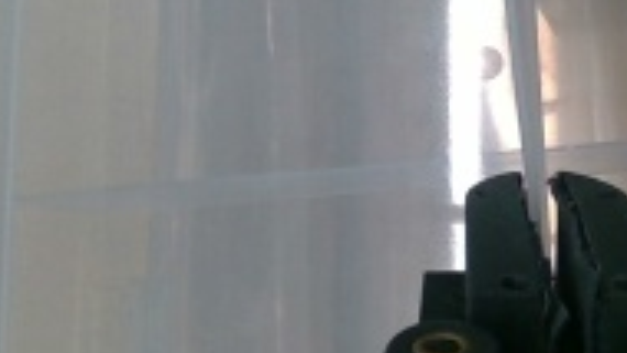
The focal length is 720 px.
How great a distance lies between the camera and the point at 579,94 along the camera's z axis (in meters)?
0.269

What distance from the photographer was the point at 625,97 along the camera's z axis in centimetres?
26.0

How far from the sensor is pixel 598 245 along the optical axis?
8.4 centimetres

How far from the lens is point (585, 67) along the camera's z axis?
0.882 feet

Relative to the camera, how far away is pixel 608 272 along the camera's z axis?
0.078 m

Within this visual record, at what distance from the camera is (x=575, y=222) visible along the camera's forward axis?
0.094 m

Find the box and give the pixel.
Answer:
(519, 130)
